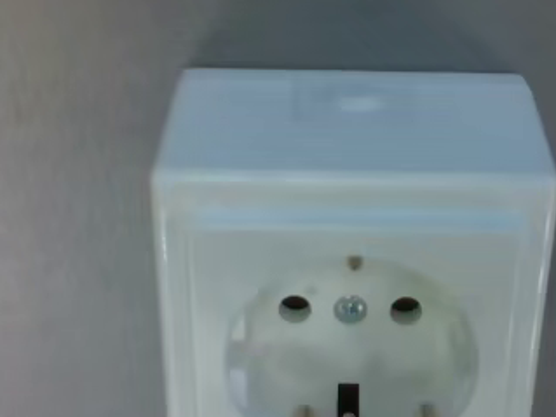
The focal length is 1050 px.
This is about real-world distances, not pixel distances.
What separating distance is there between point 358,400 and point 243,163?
5.0cm

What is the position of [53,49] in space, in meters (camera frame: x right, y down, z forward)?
(-0.041, -0.029, 0.199)

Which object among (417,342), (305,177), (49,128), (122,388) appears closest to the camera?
(305,177)

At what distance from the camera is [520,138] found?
168 millimetres

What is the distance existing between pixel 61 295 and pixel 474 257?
0.323ft

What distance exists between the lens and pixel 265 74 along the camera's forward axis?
0.195 meters

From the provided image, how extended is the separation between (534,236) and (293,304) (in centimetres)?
4.7

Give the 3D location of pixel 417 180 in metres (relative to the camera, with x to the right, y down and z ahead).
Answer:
(0.021, -0.004, 0.157)

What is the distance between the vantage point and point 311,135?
170mm

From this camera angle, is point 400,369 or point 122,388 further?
point 122,388

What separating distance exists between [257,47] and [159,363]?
2.88 inches

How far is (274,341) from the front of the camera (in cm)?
18.0

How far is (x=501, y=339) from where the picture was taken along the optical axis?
0.531 feet

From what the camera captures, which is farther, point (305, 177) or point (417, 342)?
point (417, 342)

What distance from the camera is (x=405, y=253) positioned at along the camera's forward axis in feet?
0.513

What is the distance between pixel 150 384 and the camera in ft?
0.753

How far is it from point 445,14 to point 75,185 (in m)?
0.078

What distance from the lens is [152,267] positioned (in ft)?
0.711

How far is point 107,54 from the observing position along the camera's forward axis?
0.651ft

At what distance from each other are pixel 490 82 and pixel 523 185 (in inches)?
1.58

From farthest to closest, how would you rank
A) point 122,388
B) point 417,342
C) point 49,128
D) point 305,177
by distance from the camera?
point 122,388
point 49,128
point 417,342
point 305,177

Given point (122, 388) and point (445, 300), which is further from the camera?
point (122, 388)

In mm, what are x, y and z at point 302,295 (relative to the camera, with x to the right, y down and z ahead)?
(4, 15, 179)
